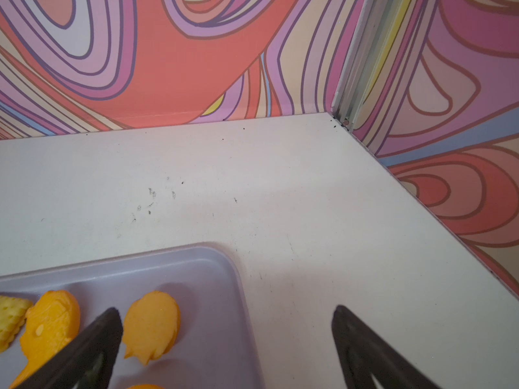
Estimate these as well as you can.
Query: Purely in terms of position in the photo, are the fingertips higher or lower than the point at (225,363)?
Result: higher
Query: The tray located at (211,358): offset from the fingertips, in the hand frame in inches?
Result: left by 0.5 inches / down by 3.0 inches / forward by 1.0 inches
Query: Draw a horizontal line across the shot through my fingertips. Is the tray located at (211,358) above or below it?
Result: below
